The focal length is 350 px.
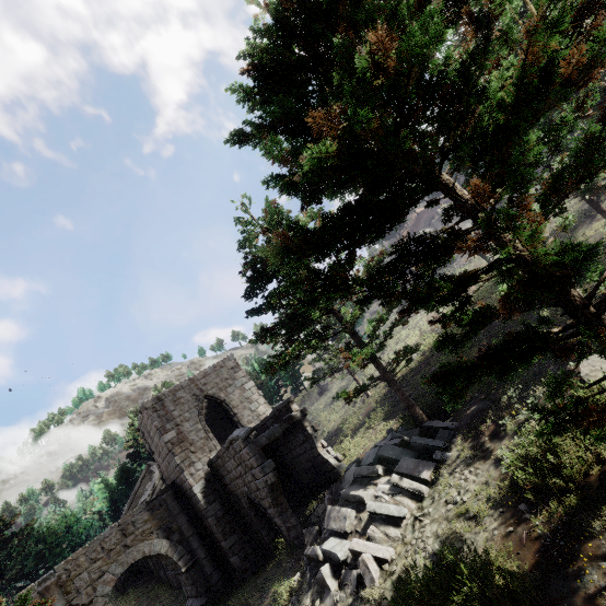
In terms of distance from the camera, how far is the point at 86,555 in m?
16.0

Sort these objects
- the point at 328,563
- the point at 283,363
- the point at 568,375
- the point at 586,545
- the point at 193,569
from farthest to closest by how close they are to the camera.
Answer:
the point at 193,569, the point at 283,363, the point at 328,563, the point at 586,545, the point at 568,375

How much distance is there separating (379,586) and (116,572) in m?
14.5

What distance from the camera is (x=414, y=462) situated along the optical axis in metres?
10.6

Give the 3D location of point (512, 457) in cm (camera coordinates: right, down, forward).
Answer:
(427, 317, 728)

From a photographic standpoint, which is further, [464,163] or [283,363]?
[283,363]

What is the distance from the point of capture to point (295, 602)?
10732 mm

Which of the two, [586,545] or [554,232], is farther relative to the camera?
[554,232]

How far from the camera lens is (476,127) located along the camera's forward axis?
3.91 m

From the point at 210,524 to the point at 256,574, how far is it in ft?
10.6

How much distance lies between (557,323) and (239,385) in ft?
52.8

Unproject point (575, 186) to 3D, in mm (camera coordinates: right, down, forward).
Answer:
(3015, -1286, 3943)

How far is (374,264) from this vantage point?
1257 centimetres

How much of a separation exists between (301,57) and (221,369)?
18728mm

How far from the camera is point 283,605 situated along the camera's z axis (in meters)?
11.4

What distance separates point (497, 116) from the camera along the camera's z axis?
3977 mm

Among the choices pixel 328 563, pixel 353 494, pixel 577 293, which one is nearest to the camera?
pixel 577 293

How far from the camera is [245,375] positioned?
2180 cm

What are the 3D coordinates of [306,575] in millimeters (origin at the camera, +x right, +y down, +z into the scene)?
(98, 8479, 10909)

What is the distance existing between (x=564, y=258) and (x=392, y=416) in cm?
1515

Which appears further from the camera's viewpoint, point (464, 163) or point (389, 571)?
point (389, 571)

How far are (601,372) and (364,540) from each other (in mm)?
6798

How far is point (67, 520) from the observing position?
160 feet
